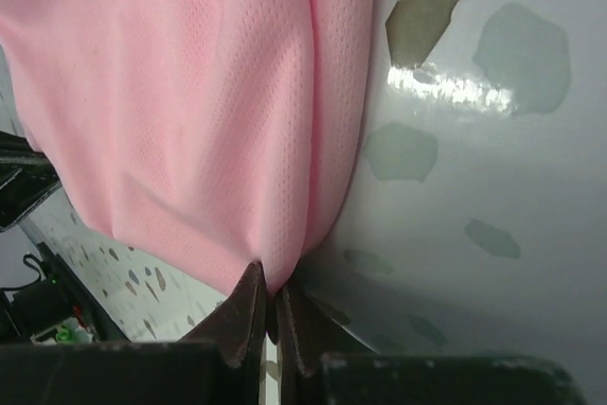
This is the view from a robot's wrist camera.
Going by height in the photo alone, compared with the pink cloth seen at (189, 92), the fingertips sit lower.
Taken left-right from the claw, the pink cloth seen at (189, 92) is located 2.5 cm left.
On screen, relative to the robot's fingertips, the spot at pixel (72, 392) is lower.
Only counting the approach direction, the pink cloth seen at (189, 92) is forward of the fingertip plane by 2.8 cm.
